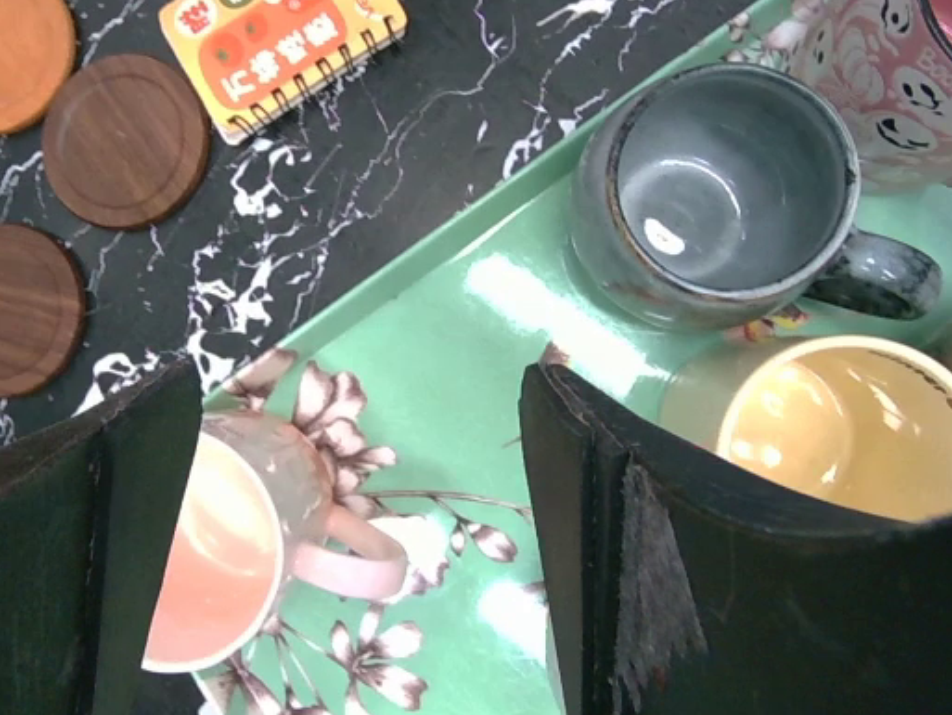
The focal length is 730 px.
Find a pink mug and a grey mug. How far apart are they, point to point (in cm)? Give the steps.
Pink mug: at (245, 461), depth ≈ 25.8 cm
Grey mug: at (717, 184), depth ≈ 31.1 cm
Offset in the image plane ≈ 21.8 cm
Depth offset = 31.1 − 25.8 = 5.3 cm
Distance = √(offset in the image plane² + depth offset²) = √(21.8² + 5.3²) = 22.4 cm
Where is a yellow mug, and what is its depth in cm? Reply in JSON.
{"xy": [861, 424], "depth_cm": 28.4}
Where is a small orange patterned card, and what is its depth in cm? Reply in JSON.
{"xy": [299, 8], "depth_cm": 34.9}
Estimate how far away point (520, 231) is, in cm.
33.4
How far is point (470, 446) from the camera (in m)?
0.332
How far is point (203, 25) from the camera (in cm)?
35.8
